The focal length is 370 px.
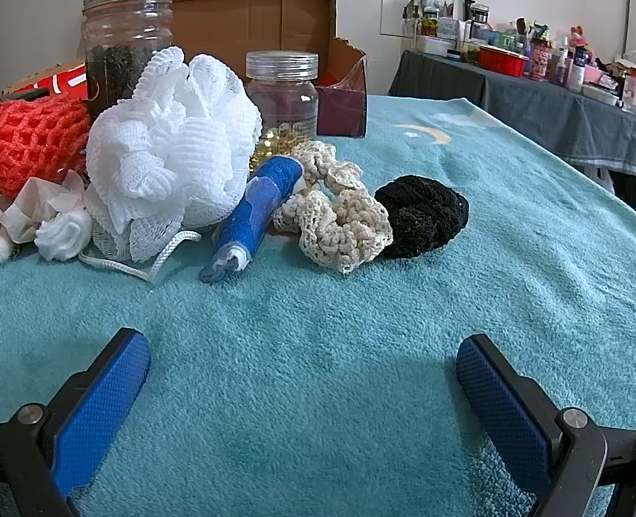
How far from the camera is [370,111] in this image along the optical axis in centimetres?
40.8

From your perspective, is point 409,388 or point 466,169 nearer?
point 409,388

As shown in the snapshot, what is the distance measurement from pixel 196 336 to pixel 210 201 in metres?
0.05

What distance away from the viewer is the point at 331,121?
0.973 ft

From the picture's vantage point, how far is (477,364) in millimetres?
95

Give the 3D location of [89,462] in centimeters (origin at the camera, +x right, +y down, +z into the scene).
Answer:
(-5.2, 4.9, 6.5)

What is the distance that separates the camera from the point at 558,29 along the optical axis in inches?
46.12

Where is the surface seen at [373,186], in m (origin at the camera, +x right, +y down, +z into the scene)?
(0.034, -0.044, 0.222)

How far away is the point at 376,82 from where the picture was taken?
4.346 ft

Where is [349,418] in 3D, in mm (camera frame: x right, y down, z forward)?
(9, 43, 95)

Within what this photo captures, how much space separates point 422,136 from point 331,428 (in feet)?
0.98

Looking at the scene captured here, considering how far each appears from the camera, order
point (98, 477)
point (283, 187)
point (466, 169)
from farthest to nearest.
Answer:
point (466, 169), point (283, 187), point (98, 477)

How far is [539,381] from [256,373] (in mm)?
91

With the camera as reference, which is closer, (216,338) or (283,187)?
(216,338)

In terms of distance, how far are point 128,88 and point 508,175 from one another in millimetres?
274

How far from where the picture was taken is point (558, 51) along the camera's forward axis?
1.02 meters

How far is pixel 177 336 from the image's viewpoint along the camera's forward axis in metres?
0.12

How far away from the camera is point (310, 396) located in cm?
10.0

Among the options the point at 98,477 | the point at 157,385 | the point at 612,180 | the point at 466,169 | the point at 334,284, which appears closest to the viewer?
the point at 98,477

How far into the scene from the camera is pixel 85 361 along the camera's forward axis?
10.0 cm

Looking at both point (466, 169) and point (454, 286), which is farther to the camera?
point (466, 169)

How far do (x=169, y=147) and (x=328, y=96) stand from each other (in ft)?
0.61

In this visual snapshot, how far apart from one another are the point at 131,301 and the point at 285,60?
0.14 metres
